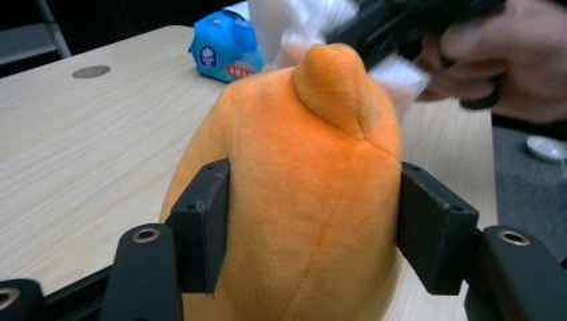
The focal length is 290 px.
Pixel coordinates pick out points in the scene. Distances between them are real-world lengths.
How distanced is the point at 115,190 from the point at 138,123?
4.01 inches

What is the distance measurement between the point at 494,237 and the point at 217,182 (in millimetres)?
66

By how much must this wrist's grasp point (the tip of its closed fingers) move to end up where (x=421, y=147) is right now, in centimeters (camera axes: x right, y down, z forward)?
(12.7, -1.9, 17.2)

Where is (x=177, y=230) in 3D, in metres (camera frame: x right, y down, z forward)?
(-0.024, 0.016, 0.066)

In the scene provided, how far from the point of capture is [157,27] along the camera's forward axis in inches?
53.93

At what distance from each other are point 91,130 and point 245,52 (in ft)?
0.61

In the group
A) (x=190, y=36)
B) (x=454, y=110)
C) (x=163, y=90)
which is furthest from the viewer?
(x=190, y=36)

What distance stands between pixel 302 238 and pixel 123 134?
0.28m

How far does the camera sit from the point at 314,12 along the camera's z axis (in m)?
0.12

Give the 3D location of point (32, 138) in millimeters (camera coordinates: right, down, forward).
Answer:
(-250, -22, 287)

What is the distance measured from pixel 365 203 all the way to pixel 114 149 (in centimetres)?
27.0

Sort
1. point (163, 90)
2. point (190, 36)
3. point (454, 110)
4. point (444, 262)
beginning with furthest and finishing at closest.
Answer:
point (190, 36), point (163, 90), point (454, 110), point (444, 262)

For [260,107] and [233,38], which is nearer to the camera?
[260,107]

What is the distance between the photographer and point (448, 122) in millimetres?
322

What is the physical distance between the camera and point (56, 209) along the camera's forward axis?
217 millimetres

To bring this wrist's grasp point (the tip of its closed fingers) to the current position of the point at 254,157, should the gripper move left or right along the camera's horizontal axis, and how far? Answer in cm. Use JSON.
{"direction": "left", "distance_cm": 1.9}

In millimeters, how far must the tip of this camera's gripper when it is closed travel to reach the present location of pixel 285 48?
52

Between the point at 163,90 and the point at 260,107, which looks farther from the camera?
the point at 163,90

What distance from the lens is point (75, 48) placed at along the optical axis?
1.67m

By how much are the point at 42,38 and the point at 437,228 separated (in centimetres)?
212.7

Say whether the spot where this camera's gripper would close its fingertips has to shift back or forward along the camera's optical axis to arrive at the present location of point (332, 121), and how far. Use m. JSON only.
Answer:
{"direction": "back", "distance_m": 0.032}

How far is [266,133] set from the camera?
0.08 m

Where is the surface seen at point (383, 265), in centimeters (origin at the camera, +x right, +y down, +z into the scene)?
(2.8, 2.9, 8.0)

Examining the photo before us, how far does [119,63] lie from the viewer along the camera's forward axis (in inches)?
17.38

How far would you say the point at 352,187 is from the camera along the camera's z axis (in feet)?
0.25

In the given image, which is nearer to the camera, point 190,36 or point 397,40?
point 397,40

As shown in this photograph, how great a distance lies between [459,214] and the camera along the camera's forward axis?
64mm
